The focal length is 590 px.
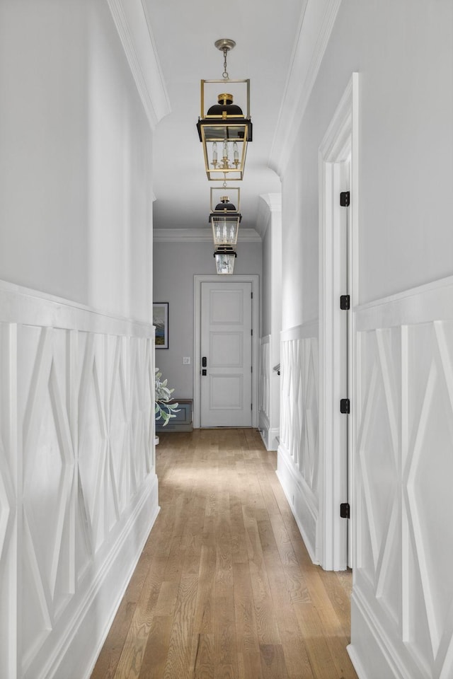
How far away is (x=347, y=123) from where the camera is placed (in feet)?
8.38

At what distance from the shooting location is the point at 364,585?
2.07 meters

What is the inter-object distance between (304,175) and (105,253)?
1746 millimetres

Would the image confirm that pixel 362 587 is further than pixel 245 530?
No

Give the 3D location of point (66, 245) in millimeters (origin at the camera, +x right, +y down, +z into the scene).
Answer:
(-533, -313, 1963)

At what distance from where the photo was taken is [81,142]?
2.15 meters

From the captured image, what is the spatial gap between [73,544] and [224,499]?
8.40ft

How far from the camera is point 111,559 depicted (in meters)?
2.52

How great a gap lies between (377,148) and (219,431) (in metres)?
6.47

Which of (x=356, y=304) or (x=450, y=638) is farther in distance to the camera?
(x=356, y=304)

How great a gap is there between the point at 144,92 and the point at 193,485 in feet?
9.90

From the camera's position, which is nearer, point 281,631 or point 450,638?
point 450,638

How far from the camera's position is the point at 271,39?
10.7ft

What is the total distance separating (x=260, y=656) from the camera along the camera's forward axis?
2146 mm

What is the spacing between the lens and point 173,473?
536 cm

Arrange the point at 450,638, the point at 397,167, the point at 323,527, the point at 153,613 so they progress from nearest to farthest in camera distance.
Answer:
1. the point at 450,638
2. the point at 397,167
3. the point at 153,613
4. the point at 323,527

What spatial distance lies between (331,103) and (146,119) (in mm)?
1458

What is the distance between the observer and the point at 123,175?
302 cm

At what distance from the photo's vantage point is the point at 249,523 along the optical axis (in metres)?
3.82

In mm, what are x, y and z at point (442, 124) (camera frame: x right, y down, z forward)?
(496, -496, 1354)

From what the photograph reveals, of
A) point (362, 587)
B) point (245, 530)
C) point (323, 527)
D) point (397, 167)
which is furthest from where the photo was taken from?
point (245, 530)

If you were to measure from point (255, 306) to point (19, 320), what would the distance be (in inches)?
282

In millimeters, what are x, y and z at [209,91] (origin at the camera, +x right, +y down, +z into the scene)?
(-115, -1648, 3908)
